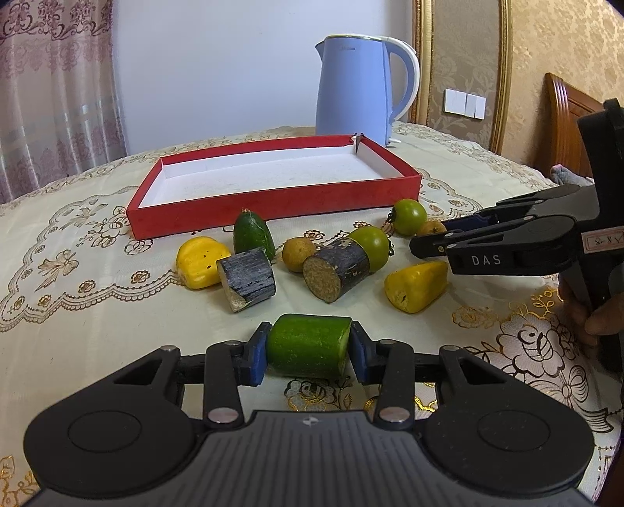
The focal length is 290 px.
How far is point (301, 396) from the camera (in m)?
0.134
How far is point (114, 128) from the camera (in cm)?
101.6
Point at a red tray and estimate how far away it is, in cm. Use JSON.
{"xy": [273, 207], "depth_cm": 27.5}
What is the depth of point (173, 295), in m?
0.196
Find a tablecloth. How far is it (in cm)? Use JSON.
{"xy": [78, 312], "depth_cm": 17.2}
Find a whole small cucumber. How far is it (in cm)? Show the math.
Position in the image: (252, 234)
Endpoints: (233, 229), (272, 240)
Size in the image = √((272 − 233)² + (240 − 229)²) = 41 px
Physical size ≈ 3.1 cm
Depth = focal length × physical size / size in the image = 290 × 3.1 / 41 = 21.9 cm
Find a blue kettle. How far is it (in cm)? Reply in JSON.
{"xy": [357, 90], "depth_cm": 46.1}
